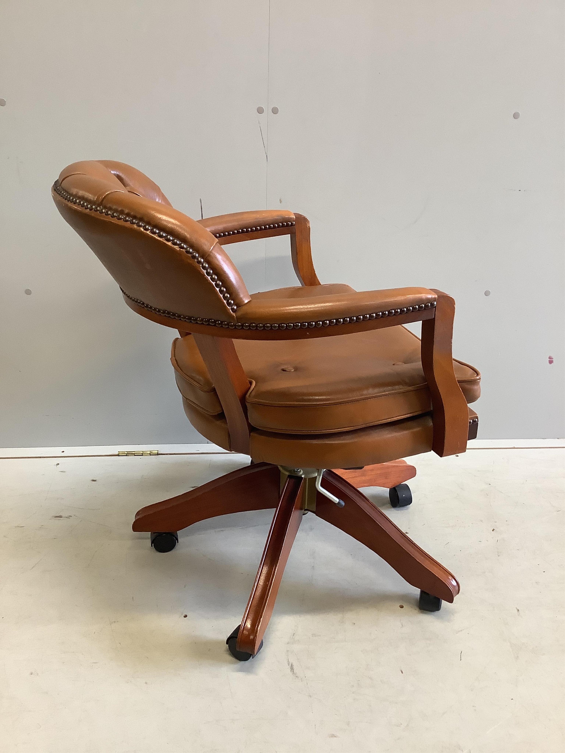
To fit around the wooden armrest @ x=331, y=313, the fingers should spread 0.2 feet.
Of the tan leather seat cushion @ x=322, y=380 and the tan leather swivel desk chair @ x=282, y=375, the one you would call bigger is the tan leather swivel desk chair.
The wooden armrest @ x=331, y=313 and the tufted leather backrest @ x=148, y=241 sit about 1.0 feet from each other.
Between the tan leather swivel desk chair @ x=282, y=375 and the wooden armrest @ x=331, y=313, the one lying at greater depth is the tan leather swivel desk chair.
In reality, the tan leather swivel desk chair @ x=282, y=375 is 2.0 feet wide.
